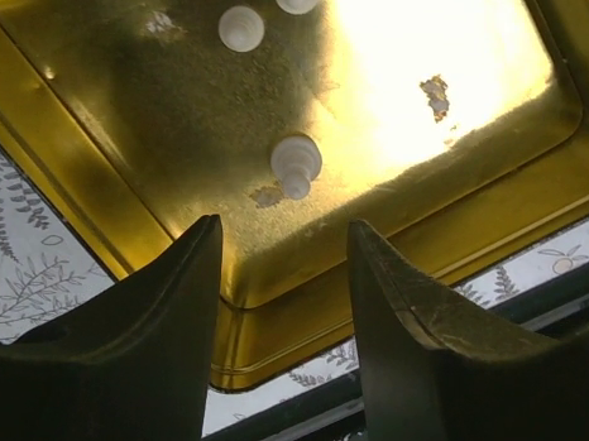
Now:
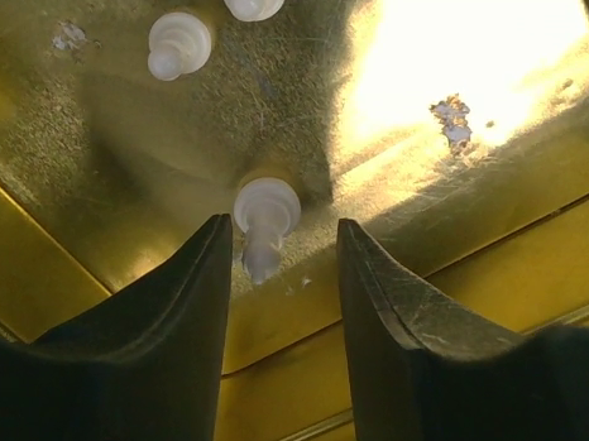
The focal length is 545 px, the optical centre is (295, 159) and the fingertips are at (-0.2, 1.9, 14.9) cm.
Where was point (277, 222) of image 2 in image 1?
[305, 169]
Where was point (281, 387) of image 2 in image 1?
[295, 314]
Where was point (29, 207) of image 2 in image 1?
[110, 157]
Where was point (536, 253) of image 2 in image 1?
[499, 197]
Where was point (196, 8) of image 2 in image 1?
[253, 4]
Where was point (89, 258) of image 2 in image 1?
[152, 202]
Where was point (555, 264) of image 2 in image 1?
[513, 202]
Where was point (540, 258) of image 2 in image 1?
[502, 200]
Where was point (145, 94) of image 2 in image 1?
[211, 67]
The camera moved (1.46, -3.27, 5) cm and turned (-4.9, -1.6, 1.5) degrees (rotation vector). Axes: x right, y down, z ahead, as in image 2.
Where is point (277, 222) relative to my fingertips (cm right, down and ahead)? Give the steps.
Same point in image 1: (305, 169)
Lens distortion: small
Corrected for the turn = (305, 169) rotated by (4.9, 1.6, -1.5) degrees = (320, 122)
Disparity in y = 122 − 222 = -100 px
Pixels from centre = 122 − 159 = -37 px
Depth = (focal length × move down − pixels from centre × move ahead) ÷ disparity = (545 × (-3.27) − (-37) × 5) ÷ (-100) = (-1782.15 − (-185)) ÷ (-100) = -1597.15 ÷ (-100) = 16.0 cm
Right of the camera = (x − centre x) × depth ÷ focal length = (277 − 295) × 16.0 ÷ 545 = -0.5 cm
Down from the camera = (y − centre y) × depth ÷ focal length = (222 − 159) × 16.0 ÷ 545 = 1.8 cm
From the fingertips = (right, down, depth) − fingertips = (-0.5, 1.8, 16.0) − (-0.2, 1.9, 14.9) = (-0.3, -0.1, 1.1) cm
Between the fingers? maybe
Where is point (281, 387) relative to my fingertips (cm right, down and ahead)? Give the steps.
Same point in image 1: (295, 314)
Lens distortion: small
Corrected for the turn = (295, 314) rotated by (4.9, 1.6, -1.5) degrees = (313, 265)
Disparity in y = 265 − 387 = -122 px
Pixels from centre = 265 − 159 = 106 px
Depth = (focal length × move down − pixels from centre × move ahead) ÷ disparity = (545 × (-3.27) − 106 × 5) ÷ (-122) = (-1782.15 − 530) ÷ (-122) = -2312.15 ÷ (-122) = 19.0 cm
Right of the camera = (x − centre x) × depth ÷ focal length = (281 − 295) × 19.0 ÷ 545 = -0.5 cm
Down from the camera = (y − centre y) × depth ÷ focal length = (387 − 159) × 19.0 ÷ 545 = 7.9 cm
From the fingertips = (right, down, depth) − fingertips = (-0.5, 7.9, 19.0) − (-0.2, 1.9, 14.9) = (-0.3, 6.0, 4.1) cm
Between the fingers? no
